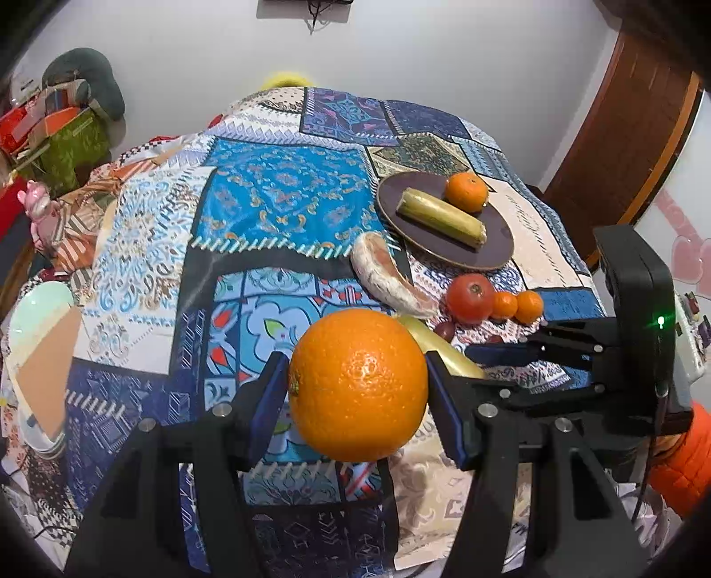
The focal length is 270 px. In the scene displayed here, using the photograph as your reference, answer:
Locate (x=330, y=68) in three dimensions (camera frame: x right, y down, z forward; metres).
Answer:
(-0.121, -1.043, 0.996)

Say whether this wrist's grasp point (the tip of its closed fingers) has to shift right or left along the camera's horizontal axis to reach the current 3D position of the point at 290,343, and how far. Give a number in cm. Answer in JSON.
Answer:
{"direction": "left", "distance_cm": 4.9}

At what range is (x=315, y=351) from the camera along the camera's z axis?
9.8 centimetres

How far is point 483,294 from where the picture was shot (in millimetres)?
229

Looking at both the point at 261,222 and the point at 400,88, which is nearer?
the point at 261,222

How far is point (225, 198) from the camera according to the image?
26.0 centimetres

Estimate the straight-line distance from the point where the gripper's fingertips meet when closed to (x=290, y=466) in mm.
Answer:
97

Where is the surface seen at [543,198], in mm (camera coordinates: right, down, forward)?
(1623, -764, 1874)

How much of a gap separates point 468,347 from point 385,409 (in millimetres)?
137

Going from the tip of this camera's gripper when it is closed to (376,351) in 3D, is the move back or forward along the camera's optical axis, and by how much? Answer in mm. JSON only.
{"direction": "back", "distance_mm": 35}

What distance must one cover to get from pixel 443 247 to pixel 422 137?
0.32m

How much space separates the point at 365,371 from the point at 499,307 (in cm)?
20.9

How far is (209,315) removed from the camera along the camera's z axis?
0.21 m

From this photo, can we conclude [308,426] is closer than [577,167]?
Yes

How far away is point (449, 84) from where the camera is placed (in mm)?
1146

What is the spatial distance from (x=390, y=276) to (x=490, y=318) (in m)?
0.12

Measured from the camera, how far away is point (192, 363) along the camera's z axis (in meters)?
0.19

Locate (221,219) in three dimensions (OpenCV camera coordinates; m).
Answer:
(-0.138, -0.069, 0.251)

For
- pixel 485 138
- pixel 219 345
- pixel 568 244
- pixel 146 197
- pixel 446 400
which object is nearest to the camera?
pixel 446 400

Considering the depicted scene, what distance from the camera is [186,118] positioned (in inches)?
38.25

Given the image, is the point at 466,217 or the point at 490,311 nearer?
the point at 490,311

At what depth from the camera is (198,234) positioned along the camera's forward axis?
9.27 inches

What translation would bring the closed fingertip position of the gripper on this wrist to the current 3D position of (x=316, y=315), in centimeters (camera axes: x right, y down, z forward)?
(-3.1, -1.3, 8.3)

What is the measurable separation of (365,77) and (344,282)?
4.322 feet

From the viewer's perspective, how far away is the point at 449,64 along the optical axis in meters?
1.03

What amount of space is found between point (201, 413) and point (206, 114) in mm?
1405

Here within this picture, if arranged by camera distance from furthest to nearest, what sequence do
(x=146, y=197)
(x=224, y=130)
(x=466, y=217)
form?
(x=224, y=130) → (x=466, y=217) → (x=146, y=197)
